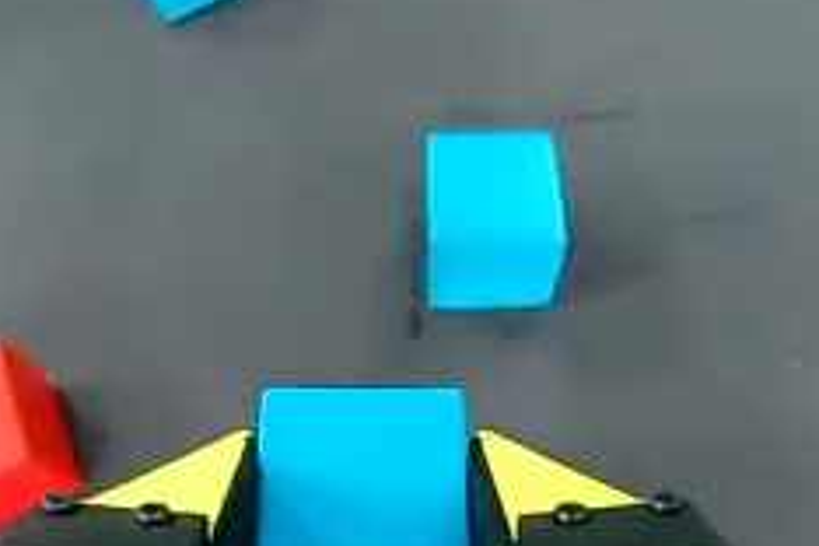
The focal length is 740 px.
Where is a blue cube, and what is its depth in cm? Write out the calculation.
Position in the image: (495, 215)
Edges: (497, 131), (497, 309)
Apparent size = 309 - 131 = 178 px
Real size ~ 4.2 cm
Distance from the camera = focal length * real size / apparent size = 740 * 4.2 / 178 = 17.5 cm
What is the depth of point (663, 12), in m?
0.24
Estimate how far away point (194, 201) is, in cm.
20.1
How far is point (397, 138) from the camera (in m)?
0.21
